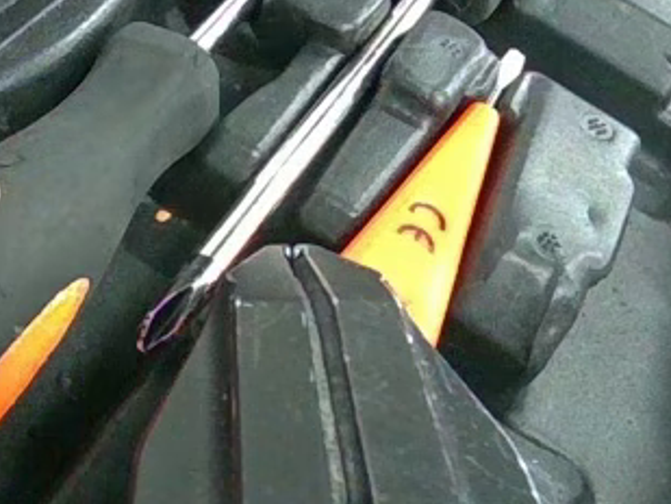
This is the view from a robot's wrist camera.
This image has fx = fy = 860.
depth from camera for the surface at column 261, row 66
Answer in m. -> 0.130 m
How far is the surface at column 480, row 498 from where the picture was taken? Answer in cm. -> 6.3 cm
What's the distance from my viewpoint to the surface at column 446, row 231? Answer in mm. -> 111 mm
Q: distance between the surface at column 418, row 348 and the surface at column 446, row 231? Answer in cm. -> 3.7 cm
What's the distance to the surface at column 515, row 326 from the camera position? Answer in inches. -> 4.4 in
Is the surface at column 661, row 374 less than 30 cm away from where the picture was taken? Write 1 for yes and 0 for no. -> 1
